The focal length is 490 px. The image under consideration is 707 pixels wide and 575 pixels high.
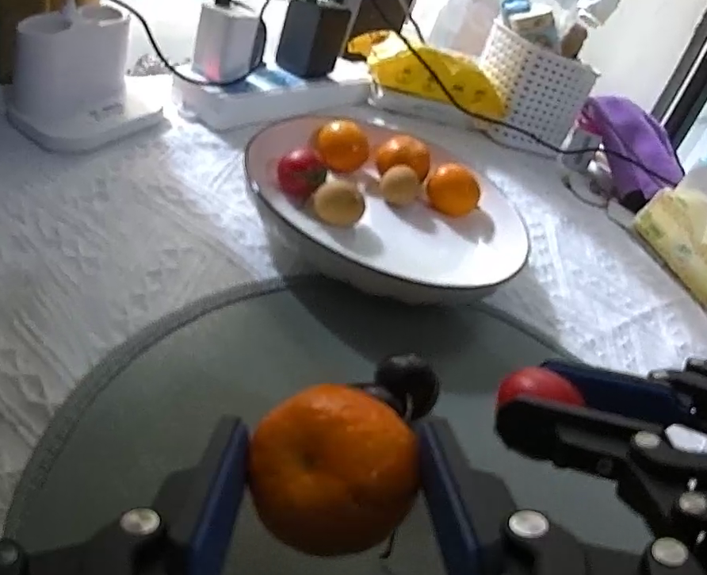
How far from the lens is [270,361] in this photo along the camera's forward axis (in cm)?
20.2

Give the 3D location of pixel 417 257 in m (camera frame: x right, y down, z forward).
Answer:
(0.037, -0.017, 0.277)

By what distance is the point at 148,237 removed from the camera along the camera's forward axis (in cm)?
23.4

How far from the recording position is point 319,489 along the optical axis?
3.96 inches

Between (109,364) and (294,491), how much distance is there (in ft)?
0.367

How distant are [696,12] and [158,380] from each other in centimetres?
170.3

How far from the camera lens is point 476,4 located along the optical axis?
192.8 centimetres

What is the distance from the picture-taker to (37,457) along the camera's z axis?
13.6 centimetres

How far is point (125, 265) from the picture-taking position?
0.707 feet

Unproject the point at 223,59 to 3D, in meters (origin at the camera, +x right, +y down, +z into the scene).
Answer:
(-0.094, -0.171, 0.325)

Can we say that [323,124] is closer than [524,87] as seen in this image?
Yes

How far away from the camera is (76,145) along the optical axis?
263mm

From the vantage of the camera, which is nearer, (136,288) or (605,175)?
(136,288)

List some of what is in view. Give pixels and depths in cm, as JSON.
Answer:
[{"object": "mandarin orange", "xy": [334, 468], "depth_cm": 10.3}]

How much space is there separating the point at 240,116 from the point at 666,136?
1.933 feet

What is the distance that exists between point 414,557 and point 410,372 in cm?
7.2

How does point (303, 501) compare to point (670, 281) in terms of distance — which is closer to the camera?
point (303, 501)

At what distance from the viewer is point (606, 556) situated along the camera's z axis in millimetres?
70
